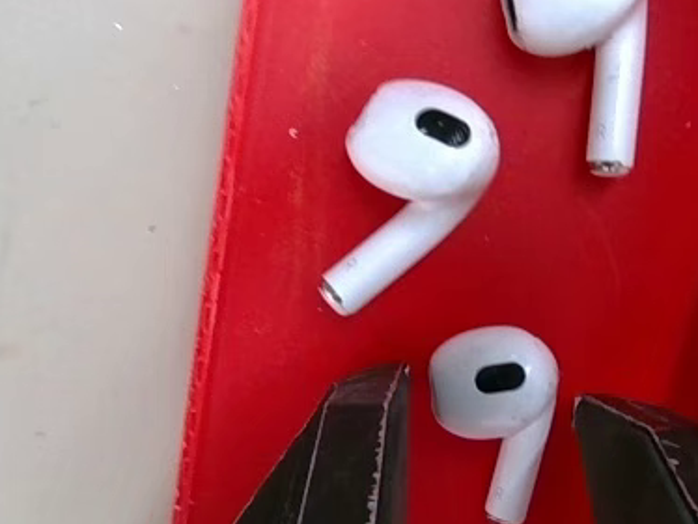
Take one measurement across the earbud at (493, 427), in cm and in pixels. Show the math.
True size ≈ 1.5 cm
Endpoints: (445, 427), (549, 427)
Size in the image = 549 - 445 = 104 px
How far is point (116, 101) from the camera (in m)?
0.092
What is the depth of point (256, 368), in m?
0.101
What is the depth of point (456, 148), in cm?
8.5
